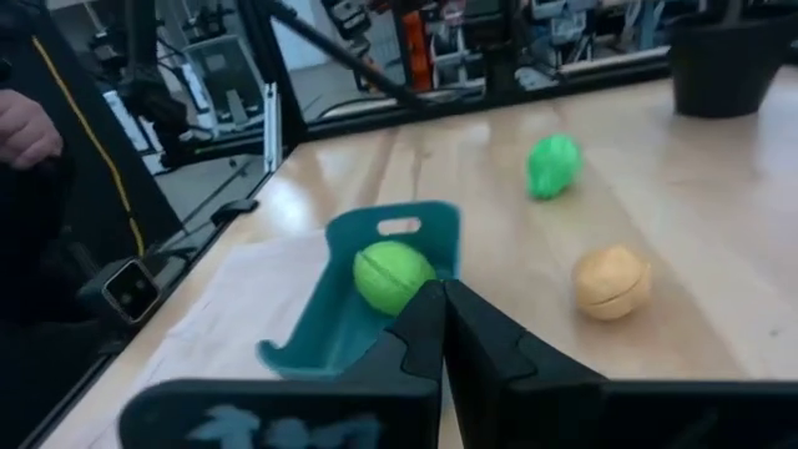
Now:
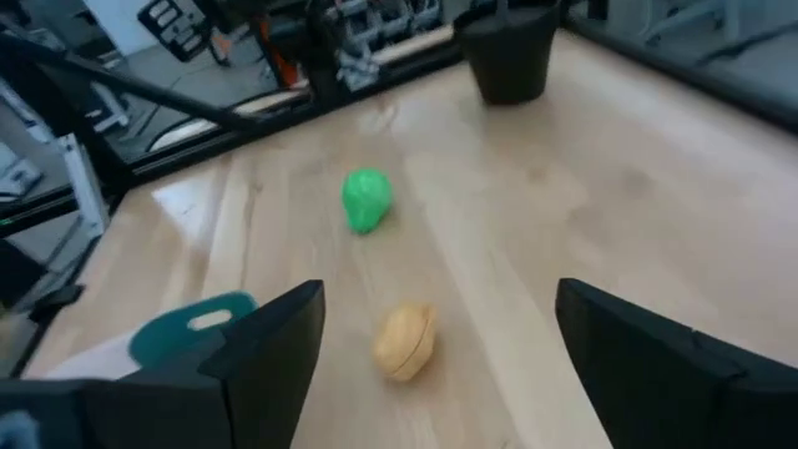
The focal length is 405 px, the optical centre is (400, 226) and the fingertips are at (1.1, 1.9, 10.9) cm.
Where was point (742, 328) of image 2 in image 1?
out of view
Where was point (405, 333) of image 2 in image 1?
[621, 269]
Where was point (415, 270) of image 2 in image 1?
[607, 236]
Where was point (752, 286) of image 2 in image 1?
out of view
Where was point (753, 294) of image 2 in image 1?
out of view
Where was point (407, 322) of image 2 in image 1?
[623, 259]
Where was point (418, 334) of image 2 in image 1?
[635, 274]
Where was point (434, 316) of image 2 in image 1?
[650, 264]
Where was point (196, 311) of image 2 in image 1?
[386, 213]
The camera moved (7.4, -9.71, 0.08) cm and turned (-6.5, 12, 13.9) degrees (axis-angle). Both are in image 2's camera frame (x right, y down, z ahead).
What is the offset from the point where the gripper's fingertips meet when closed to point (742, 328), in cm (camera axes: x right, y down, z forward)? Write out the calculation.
In image 1: out of view, so can't triangulate
Estimated depth ≈ 23.4 cm
Right of the camera ≈ 20.0 cm
Down from the camera ≈ 6.0 cm
Offset = (right, down, depth) - fingertips = (20.0, 6.0, 23.4) - (1.1, 1.9, 10.9) = (18.9, 4.1, 12.5) cm
Would the fingertips close on that exact spot? no
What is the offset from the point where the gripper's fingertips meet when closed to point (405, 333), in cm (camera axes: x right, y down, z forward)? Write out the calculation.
In image 1: (621, 269)
Lens distortion: small
Without the rotation = (621, 269) rotated by (6.5, -12, -13.9) degrees = (520, 181)
Disparity in y = 181 - 333 = -152 px
Pixels from centre = 181 - 226 = -45 px
Depth = (focal length * move down - pixels from centre * move ahead) / disparity = (405 * (-9.71) - (-45) * 0.08) / (-152) = (-3932.55 - (-3.6)) / (-152) = -3928.95 / (-152) = 25.8 cm
Right of the camera = (x - centre x) * depth / focal length = (405 - 400) * 25.8 / 405 = 0.3 cm
Down from the camera = (y - centre y) * depth / focal length = (333 - 226) * 25.8 / 405 = 6.8 cm
Offset = (right, down, depth) - fingertips = (0.3, 6.8, 25.8) - (1.1, 1.9, 10.9) = (-0.8, 4.9, 14.9) cm
Would the fingertips close on that exact spot? no
